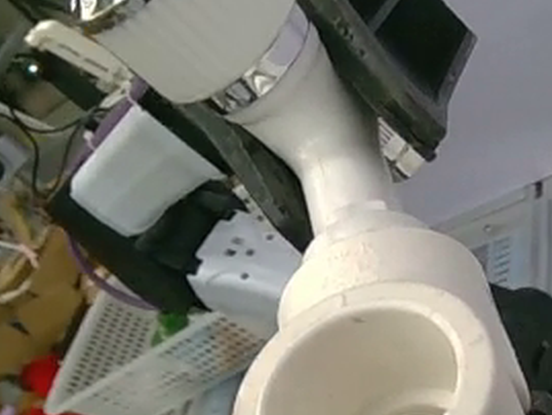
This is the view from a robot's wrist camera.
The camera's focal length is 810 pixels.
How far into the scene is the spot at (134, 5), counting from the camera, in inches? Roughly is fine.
6
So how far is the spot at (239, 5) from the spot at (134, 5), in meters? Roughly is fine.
0.02
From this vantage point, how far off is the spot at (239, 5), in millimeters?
149
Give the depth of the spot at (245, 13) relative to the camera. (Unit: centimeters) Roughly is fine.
15
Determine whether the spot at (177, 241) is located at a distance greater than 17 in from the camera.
yes
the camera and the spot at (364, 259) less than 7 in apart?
yes
